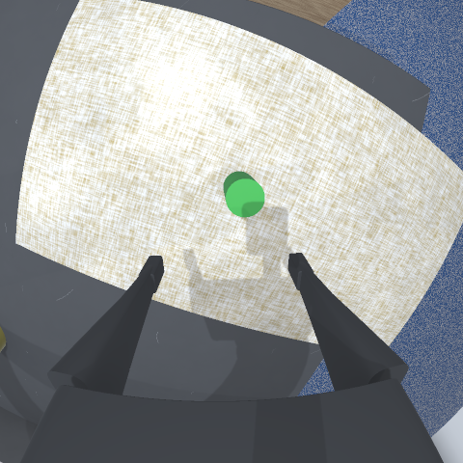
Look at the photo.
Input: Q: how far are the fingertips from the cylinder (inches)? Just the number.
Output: 2.2
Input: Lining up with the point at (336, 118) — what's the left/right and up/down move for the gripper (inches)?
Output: 4.1 to the right and 4.0 up
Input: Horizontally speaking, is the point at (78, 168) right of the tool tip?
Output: Nope.
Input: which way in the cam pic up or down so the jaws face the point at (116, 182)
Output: up
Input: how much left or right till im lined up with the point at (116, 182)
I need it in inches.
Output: 4.0 to the left
